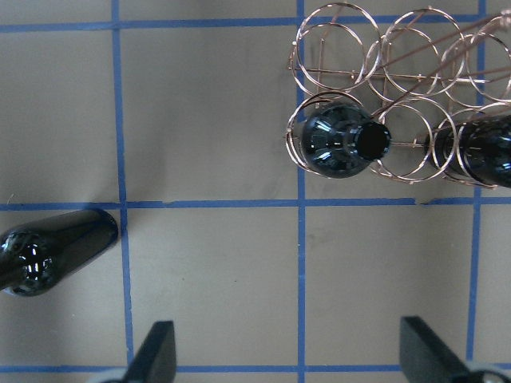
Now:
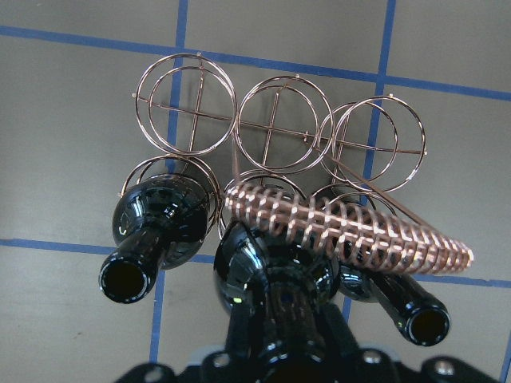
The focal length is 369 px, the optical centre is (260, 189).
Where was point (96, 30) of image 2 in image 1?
[229, 13]
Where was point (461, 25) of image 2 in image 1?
out of view
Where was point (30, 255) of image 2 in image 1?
[189, 214]
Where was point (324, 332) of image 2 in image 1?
on the gripper
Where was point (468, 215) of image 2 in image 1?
out of view
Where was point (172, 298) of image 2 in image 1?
[313, 241]
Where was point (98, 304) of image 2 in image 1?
[249, 253]
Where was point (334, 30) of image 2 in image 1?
out of view
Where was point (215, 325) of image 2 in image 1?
[353, 262]
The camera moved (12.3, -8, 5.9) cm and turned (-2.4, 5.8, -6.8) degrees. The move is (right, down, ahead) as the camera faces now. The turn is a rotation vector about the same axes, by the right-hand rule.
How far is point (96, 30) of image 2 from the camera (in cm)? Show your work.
Same point in image 1: (229, 13)
Lens distortion: small
Corrected for the turn = (229, 13) rotated by (2.4, -5.8, 6.8) degrees = (213, -13)
Shift in x = 213 - 96 = 117 px
Pixels from centre = 213 - 260 = -47 px
Depth = (focal length * move right - pixels from centre * move ahead) / shift = (369 * 12.3 - (-47) * 5.9) / 117 = (4538.7 - (-277.3)) / 117 = 4816 / 117 = 41.2 cm
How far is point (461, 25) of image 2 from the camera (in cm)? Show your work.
Same point in image 1: out of view, so can't triangulate
Estimated depth: about 43.7 cm
